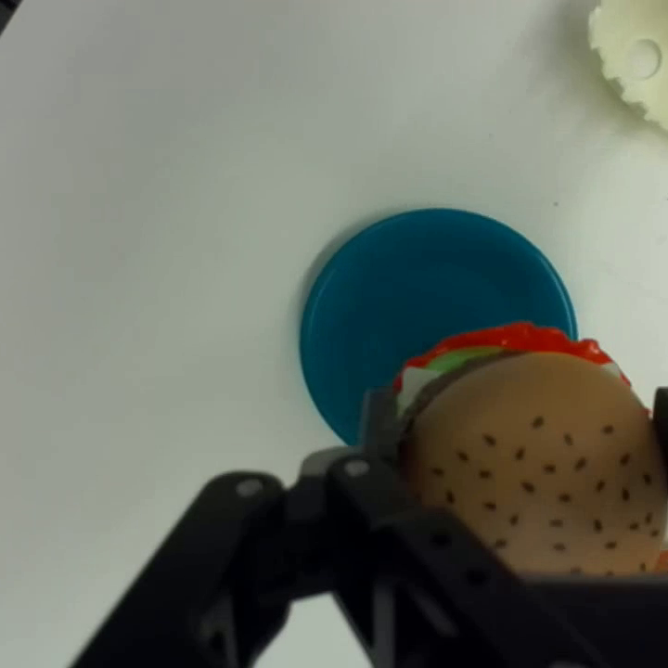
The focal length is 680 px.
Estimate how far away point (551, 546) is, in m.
0.148
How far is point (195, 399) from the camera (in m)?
0.267
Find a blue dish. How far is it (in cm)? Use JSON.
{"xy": [435, 276], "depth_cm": 24.4}
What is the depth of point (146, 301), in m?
0.260
